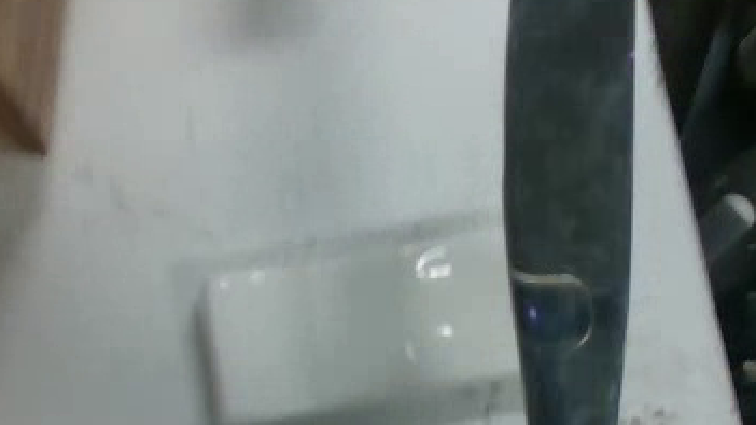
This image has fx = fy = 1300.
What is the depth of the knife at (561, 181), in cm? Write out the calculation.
Actual size ≈ 1.7 cm
Edge pixels: (505, 181), (632, 183)
Size in the image = sqrt((632 - 505)^2 + (183 - 181)^2) = 127 px
Depth = focal length * actual size / size in the image = 1300 * 1.7 / 127 = 17.4 cm
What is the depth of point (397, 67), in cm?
26.9
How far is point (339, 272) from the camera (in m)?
0.25
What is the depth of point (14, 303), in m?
0.26
